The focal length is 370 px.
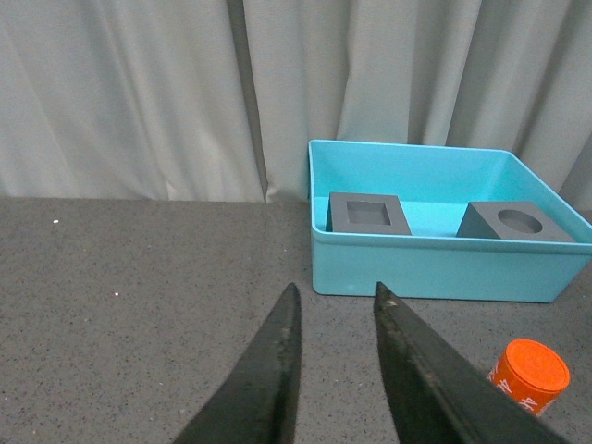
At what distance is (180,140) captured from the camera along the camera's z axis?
0.56 metres

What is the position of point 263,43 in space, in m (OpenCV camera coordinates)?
(-0.040, -0.227, 0.451)

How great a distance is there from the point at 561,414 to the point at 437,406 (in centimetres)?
38.7

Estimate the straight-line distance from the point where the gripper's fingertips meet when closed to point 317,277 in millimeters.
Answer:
326

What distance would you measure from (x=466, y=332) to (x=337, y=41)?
402mm

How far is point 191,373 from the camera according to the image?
362 millimetres

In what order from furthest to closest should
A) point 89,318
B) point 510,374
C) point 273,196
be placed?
point 273,196
point 89,318
point 510,374

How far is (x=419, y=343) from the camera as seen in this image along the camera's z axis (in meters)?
0.07

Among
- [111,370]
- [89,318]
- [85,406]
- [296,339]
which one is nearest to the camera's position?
[296,339]

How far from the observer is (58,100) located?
0.51 m

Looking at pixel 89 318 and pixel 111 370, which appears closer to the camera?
pixel 111 370

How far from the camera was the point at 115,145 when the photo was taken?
0.55m

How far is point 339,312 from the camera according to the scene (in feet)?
1.43

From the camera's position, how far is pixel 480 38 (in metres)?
0.51

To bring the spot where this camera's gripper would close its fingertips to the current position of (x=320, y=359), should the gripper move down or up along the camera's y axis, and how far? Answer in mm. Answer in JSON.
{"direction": "down", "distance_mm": 118}

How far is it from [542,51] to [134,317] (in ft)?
2.11

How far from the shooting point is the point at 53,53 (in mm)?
475

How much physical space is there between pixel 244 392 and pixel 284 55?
470 mm

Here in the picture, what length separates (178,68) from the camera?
494 mm

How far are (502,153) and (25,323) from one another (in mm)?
686

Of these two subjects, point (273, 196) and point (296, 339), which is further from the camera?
point (273, 196)

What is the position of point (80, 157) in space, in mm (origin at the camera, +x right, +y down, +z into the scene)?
(-329, -107, 560)

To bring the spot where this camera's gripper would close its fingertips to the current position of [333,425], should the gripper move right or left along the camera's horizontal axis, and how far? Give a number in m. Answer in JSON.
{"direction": "right", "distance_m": 0.023}

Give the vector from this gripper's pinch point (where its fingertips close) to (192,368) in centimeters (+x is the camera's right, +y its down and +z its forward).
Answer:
(-11.2, 12.2, 26.4)

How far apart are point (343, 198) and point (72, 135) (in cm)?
40.6

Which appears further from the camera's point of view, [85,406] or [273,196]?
[273,196]

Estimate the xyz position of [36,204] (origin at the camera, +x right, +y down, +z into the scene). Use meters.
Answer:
(-0.422, -0.037, 0.596)
